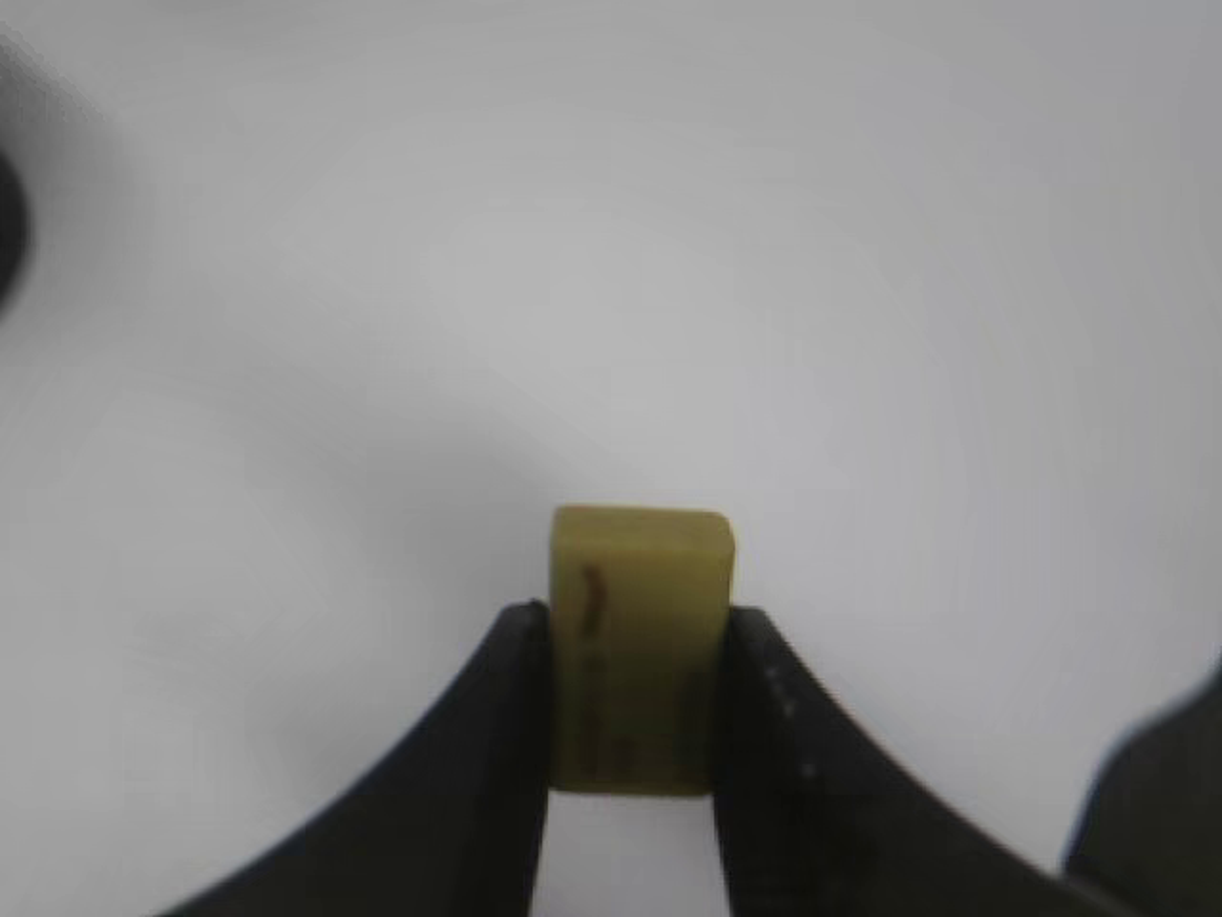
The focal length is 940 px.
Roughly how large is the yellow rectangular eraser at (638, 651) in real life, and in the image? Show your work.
Physical size ≈ 3.5 cm
Opposite edges: (634, 793), (644, 509)
Apparent size = √((644 − 634)² + (793 − 509)²) = 284 px
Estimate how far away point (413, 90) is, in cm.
27.9
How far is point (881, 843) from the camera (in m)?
0.070
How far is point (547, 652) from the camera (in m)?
0.108
